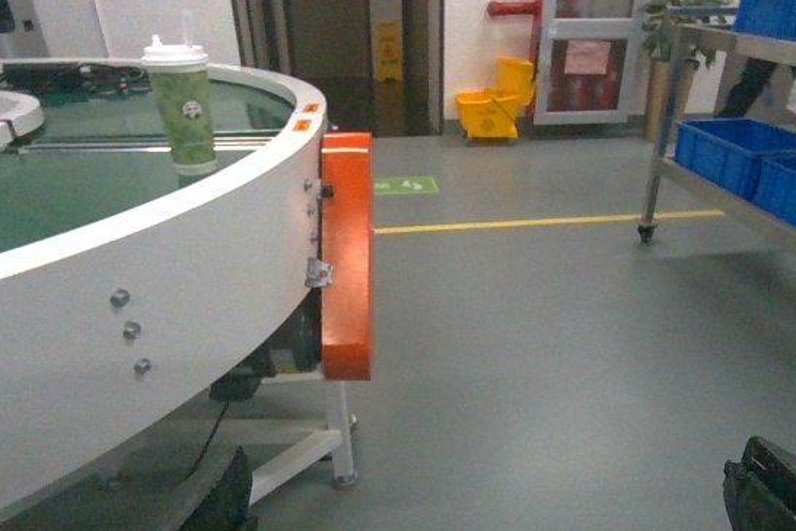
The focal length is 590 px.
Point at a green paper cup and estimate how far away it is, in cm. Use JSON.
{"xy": [181, 101], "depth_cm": 85.3}
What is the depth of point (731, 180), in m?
2.075
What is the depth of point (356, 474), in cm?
143.5
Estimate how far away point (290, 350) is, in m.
1.029
